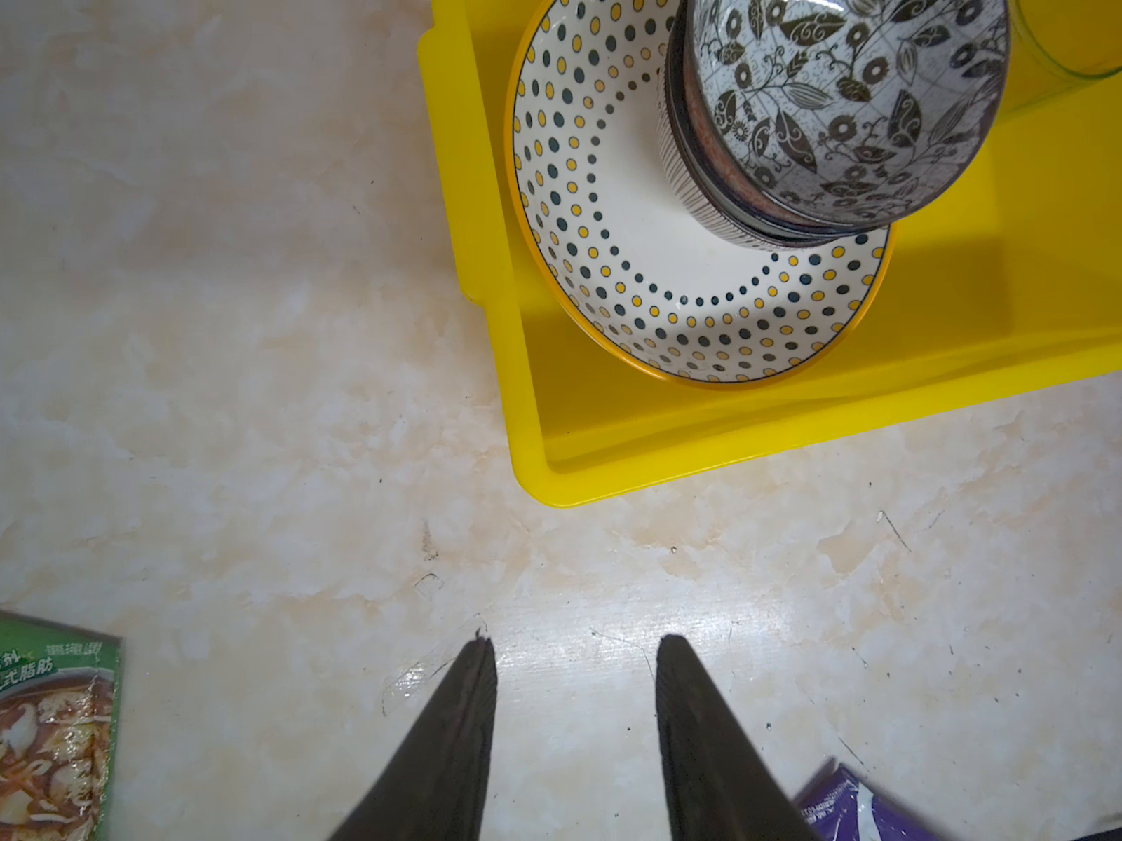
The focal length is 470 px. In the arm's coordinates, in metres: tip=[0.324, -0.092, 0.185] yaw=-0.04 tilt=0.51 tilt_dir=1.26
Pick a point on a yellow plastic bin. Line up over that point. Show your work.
Yellow plastic bin: pixel (1062, 272)
Going straight down, the gripper lands at: (518, 506)
Offset right in the picture ≈ 0.333 m
Offset up in the picture ≈ 0.129 m
Picture right, in the arm's axes = (cos(yaw), sin(yaw)) = (cos(-0.04), sin(-0.04)) = (0.999, -0.040)
Picture up, in the arm's axes = (-sin(yaw), cos(yaw)) = (0.040, 0.999)
Move = offset right × picture right + offset up × picture up = 0.333 × (0.999, -0.040) + 0.129 × (0.040, 0.999) = (0.338, 0.116) m
New position = tip + move = (0.324, -0.092) + (0.338, 0.116) = (0.662, 0.024) m
Length of the move = √(0.338² + 0.116²) = 0.357 m
Lined up already (within 0.02 m)? 0.357 ≥ 0.02, so no
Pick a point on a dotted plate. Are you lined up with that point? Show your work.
Dotted plate: pixel (706, 310)
Going straight down, the gripper lands at: (518, 506)
Offset right in the picture ≈ 0.096 m
Offset up in the picture ≈ 0.100 m
Picture right, in the arm's axes = (cos(yaw), sin(yaw)) = (cos(-0.04), sin(-0.04)) = (0.999, -0.040)
Picture up, in the arm's axes = (-sin(yaw), cos(yaw)) = (0.040, 0.999)
Move = offset right × picture right + offset up × picture up = 0.096 × (0.999, -0.040) + 0.100 × (0.040, 0.999) = (0.100, 0.096) m
New position = tip + move = (0.324, -0.092) + (0.100, 0.096) = (0.424, 0.004) m
Length of the move = √(0.100² + 0.096²) = 0.139 m
Lined up (within 0.02 m)? 0.139 ≥ 0.02, so no
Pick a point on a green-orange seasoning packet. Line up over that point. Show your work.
Green-orange seasoning packet: pixel (38, 720)
Going straight down, the gripper lands at: (518, 506)
Offset right in the picture ≈ -0.225 m
Offset up in the picture ≈ -0.085 m
Picture right, in the arm's axes = (cos(yaw), sin(yaw)) = (cos(-0.04), sin(-0.04)) = (0.999, -0.040)
Picture up, in the arm's axes = (-sin(yaw), cos(yaw)) = (0.040, 0.999)
Move = offset right × picture right + offset up × picture up = -0.225 × (0.999, -0.040) + (-0.085) × (0.040, 0.999) = (-0.228, -0.076) m
New position = tip + move = (0.324, -0.092) + (-0.228, -0.076) = (0.096, -0.168) m
Length of the move = √((-0.228)² + (-0.076)²) = 0.240 m
Lined up already (within 0.02 m)? 0.240 ≥ 0.02, so no
